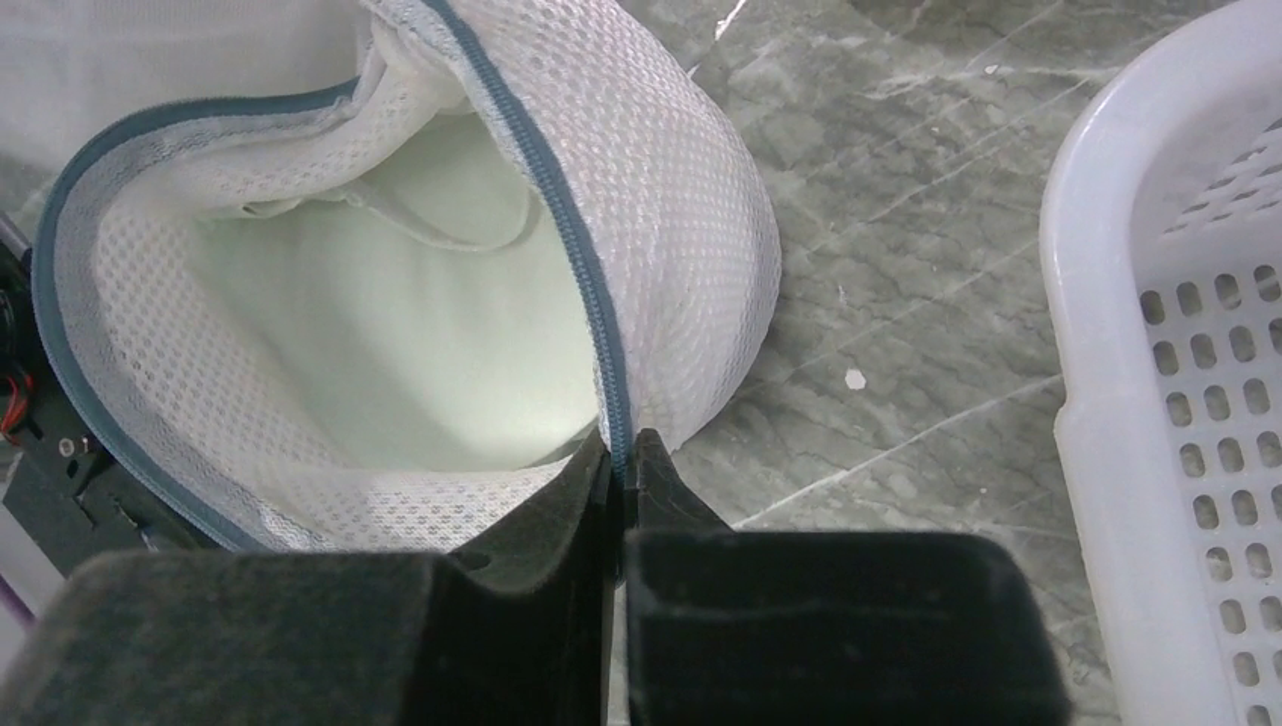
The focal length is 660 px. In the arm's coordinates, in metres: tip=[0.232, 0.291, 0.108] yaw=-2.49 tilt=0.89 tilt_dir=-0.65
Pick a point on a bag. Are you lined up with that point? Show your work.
Bag: at (665, 183)
Going straight down, the gripper lands at: (721, 405)
Error right in the picture: about 0.008 m (measured parallel to the ground, though from here the point appears left of the landing spot)
Error up in the picture: about 0.059 m
Picture right, in the arm's axes = (cos(yaw), sin(yaw)) = (cos(-2.49), sin(-2.49)) = (-0.795, -0.606)
Picture up, in the arm's axes = (-sin(yaw), cos(yaw)) = (0.606, -0.795)
Move = error right * picture right + error up * picture up = 0.008 * (-0.795, -0.606) + 0.059 * (0.606, -0.795) = (0.029, -0.052) m
Target = tip + move = (0.232, 0.291) + (0.029, -0.052) = (0.261, 0.239) m
Length of the move = sqrt(0.029^2 + (-0.052)^2) = 0.060 m
Lined up (within 0.02 m)? 0.060 >= 0.02, so no
